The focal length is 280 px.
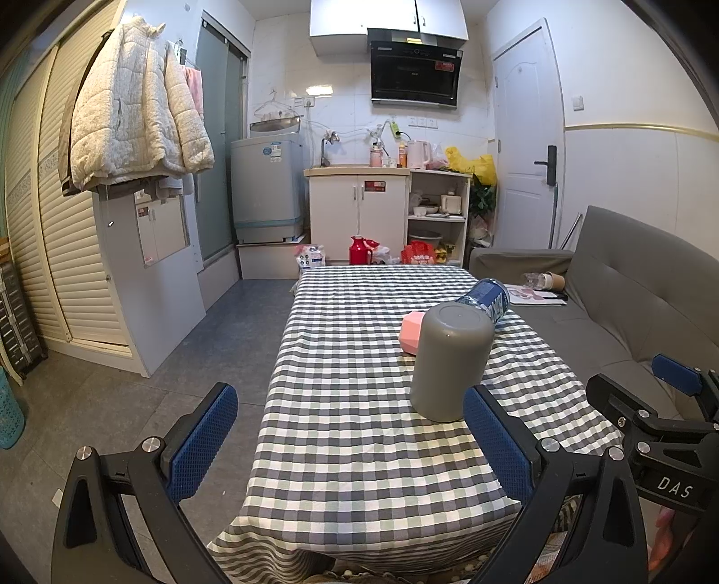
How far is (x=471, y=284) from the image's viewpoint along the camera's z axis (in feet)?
1.85

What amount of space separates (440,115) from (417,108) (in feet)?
0.69

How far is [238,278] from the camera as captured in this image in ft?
6.77

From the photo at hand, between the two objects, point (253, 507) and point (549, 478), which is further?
point (253, 507)

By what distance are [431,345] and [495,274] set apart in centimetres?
104.9

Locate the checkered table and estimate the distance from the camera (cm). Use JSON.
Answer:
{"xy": [360, 449], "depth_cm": 22.3}

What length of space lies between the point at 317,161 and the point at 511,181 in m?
1.58

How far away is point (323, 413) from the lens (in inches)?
10.46

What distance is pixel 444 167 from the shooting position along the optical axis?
1885mm

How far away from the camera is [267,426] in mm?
244

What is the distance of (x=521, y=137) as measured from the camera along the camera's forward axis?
55.48 inches

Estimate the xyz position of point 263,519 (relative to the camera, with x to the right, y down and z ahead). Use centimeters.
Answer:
(-6.5, 16.1, 15.6)

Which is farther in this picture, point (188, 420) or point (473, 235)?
point (473, 235)

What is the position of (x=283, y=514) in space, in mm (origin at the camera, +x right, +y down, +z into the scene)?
(-50, 158, 162)

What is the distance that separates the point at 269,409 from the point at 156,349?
3.764 ft

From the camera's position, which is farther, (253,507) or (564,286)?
(564,286)

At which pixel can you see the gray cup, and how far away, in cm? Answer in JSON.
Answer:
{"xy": [450, 359], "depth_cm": 21.8}

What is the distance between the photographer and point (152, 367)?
1.02 metres

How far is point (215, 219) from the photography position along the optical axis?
5.517ft
